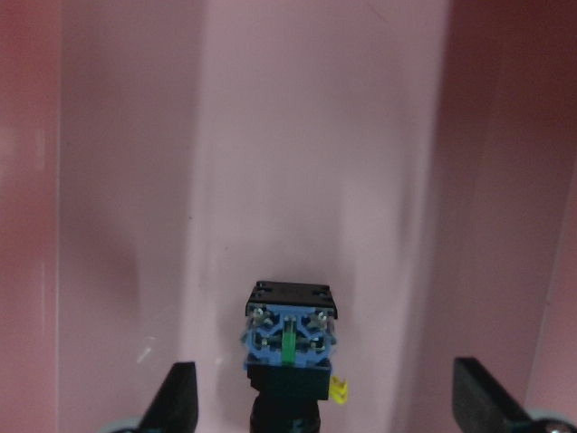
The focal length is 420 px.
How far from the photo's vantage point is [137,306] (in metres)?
0.187

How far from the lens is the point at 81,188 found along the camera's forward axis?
0.180 metres

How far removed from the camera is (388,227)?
0.180 metres

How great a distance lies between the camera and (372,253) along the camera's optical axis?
0.596 feet

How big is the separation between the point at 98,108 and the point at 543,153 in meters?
0.185

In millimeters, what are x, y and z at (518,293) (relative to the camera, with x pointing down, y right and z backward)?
(34, 101, -183)

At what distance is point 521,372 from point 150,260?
173mm

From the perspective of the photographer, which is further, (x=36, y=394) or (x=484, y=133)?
(x=36, y=394)

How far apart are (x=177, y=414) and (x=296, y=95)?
124mm

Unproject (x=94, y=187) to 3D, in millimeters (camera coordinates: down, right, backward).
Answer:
(-13, -83, -179)

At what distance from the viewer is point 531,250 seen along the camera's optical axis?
18.0cm

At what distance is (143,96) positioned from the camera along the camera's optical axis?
173mm

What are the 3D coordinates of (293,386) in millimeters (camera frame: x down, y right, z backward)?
(64, 2, -159)

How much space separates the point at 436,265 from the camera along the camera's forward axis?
0.182m

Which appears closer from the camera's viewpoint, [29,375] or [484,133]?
[484,133]

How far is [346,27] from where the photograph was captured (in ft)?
0.551

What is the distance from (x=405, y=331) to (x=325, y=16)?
5.40 inches

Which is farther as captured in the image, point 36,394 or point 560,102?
point 36,394

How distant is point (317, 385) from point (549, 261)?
113 millimetres

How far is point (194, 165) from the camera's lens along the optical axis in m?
0.177

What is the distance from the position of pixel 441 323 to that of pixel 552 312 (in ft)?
0.157
